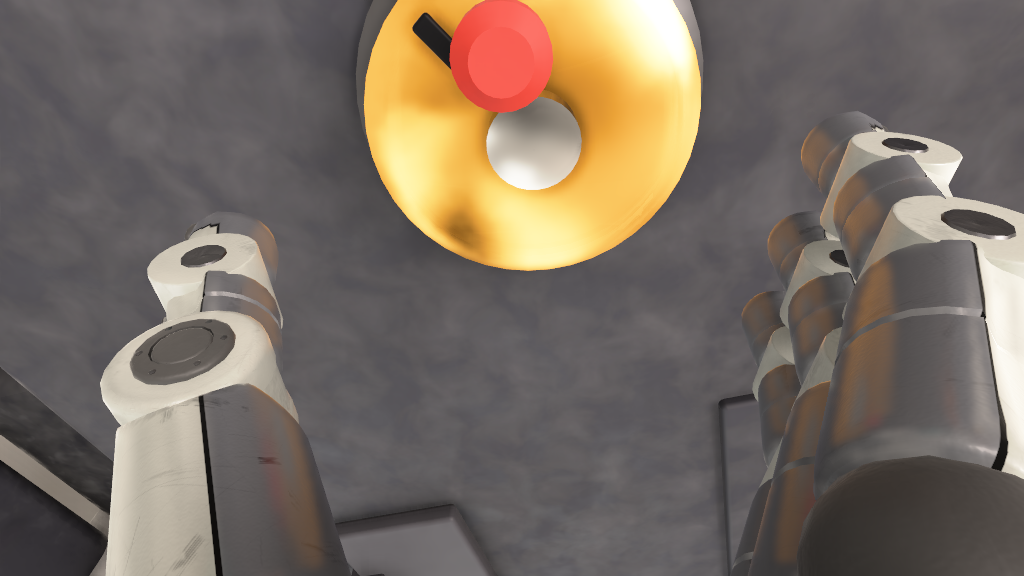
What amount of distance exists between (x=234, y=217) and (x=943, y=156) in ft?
0.591

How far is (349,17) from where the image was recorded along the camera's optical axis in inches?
10.22

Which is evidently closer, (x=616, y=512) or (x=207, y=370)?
(x=207, y=370)

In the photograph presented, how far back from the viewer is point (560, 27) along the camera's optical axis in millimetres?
216

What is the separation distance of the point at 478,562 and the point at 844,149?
55.1cm

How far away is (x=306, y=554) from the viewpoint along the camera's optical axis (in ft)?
0.227

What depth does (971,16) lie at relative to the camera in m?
0.262

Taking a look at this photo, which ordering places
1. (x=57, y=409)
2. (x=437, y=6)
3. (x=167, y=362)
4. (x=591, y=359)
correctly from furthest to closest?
(x=57, y=409) > (x=591, y=359) > (x=437, y=6) > (x=167, y=362)

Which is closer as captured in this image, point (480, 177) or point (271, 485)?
point (271, 485)

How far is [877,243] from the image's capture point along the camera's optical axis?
8.8 centimetres

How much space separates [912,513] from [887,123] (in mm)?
333

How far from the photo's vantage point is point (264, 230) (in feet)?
0.505

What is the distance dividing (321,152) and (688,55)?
0.209m

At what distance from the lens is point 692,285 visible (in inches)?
14.13

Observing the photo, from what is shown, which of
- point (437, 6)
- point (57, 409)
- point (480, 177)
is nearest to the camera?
point (437, 6)

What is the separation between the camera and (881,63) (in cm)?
27.4

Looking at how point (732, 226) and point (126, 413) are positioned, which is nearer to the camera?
point (126, 413)

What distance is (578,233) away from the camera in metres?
0.275

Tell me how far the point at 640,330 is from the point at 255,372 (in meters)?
0.323

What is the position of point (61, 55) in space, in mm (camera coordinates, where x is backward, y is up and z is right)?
(-269, 125, -241)

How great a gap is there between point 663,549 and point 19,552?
2.900 ft

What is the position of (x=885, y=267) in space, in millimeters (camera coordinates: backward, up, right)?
(-78, 3, 58)

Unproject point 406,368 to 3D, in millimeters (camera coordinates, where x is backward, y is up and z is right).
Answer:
(-404, -65, -85)
